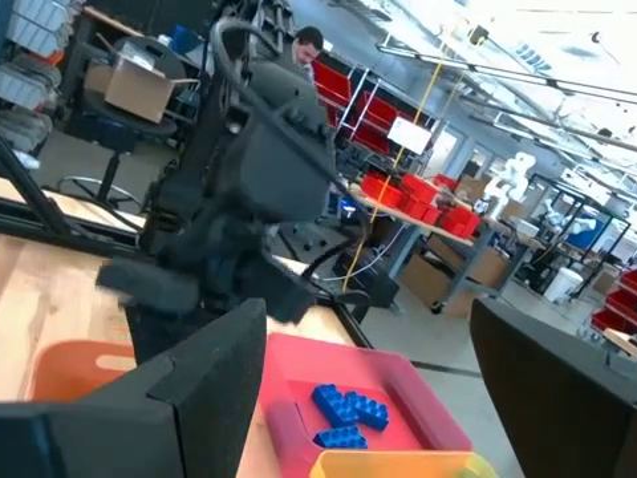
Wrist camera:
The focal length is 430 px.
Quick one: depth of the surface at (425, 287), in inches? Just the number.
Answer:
156.0
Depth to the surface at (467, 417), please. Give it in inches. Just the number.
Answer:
96.8
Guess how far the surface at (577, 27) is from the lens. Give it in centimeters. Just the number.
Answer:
419.0
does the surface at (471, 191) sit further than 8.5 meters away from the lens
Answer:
No
